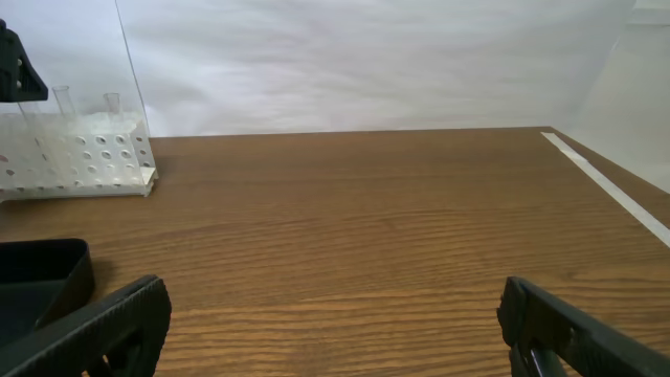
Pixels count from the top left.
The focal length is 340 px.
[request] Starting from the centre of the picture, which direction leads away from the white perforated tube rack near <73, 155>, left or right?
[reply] right
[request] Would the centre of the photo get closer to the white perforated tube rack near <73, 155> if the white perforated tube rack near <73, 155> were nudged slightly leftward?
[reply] no
